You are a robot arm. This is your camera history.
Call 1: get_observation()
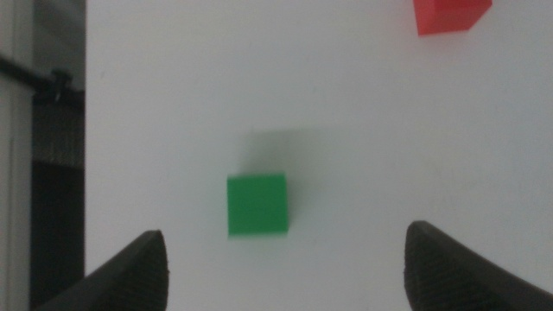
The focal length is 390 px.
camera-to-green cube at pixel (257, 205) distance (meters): 0.32
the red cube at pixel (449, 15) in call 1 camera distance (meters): 0.35
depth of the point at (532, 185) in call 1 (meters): 0.35
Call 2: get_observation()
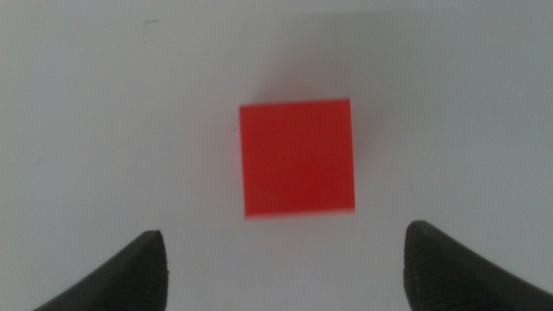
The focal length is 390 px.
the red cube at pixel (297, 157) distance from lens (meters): 0.17
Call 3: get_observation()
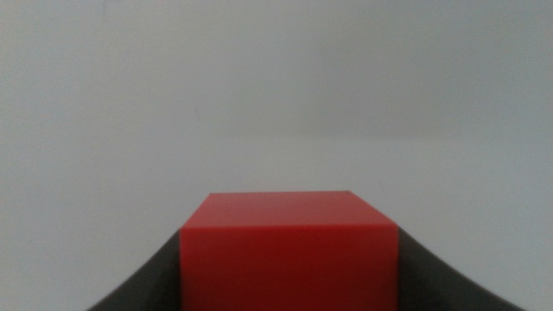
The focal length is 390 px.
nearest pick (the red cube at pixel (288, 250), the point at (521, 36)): red cube at pixel (288, 250)
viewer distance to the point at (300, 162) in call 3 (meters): 0.21
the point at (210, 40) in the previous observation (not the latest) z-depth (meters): 0.22
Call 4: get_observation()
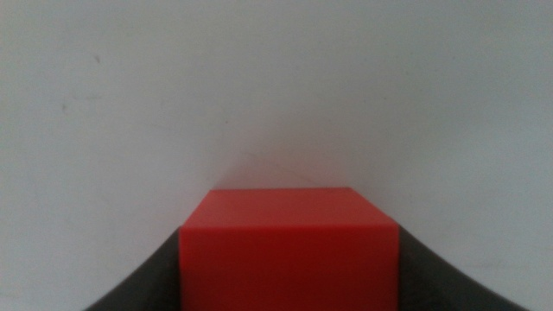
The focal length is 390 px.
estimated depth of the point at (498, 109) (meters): 0.14
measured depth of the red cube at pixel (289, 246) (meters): 0.09
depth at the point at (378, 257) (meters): 0.10
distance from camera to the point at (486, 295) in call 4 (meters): 0.08
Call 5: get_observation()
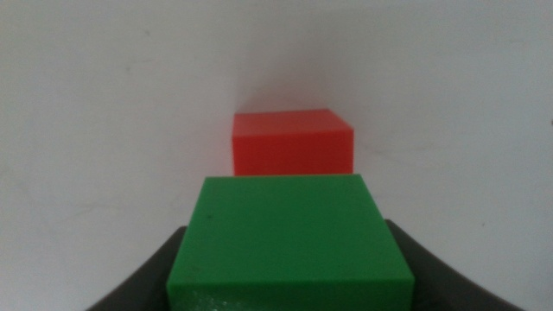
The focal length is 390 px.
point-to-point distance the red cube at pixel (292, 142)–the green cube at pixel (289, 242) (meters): 0.08
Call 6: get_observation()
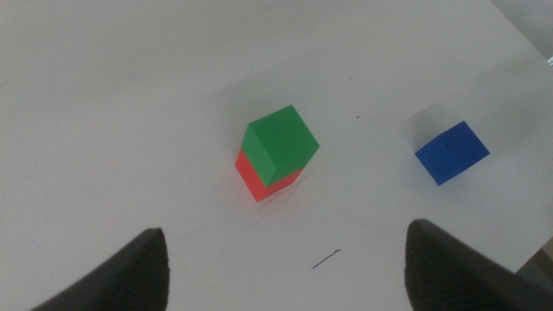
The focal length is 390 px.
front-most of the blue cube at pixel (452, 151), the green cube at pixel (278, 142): green cube
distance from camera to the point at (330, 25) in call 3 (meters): 0.21
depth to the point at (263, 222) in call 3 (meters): 0.11
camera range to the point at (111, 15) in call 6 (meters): 0.52
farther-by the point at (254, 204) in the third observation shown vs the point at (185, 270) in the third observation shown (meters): 0.06
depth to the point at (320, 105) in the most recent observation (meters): 0.51
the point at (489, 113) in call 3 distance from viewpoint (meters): 0.21
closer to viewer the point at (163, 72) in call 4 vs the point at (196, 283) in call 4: point at (196, 283) in call 4
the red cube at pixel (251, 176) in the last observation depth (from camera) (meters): 0.40
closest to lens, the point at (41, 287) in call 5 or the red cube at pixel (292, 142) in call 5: red cube at pixel (292, 142) in call 5
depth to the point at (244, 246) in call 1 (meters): 0.37
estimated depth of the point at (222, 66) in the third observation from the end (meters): 0.13
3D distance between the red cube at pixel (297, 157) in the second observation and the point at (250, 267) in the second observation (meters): 0.09
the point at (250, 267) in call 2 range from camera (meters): 0.23
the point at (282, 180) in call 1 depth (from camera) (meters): 0.32
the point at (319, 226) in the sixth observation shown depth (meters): 0.43
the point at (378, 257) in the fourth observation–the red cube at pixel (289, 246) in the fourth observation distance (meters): 0.02
